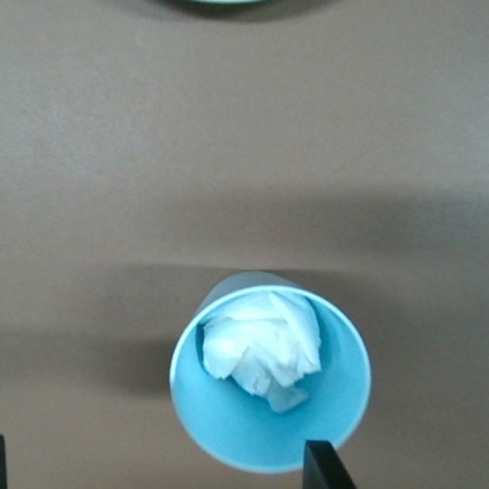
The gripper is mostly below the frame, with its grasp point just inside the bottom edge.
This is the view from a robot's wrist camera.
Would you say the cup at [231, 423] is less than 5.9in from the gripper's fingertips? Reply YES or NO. YES
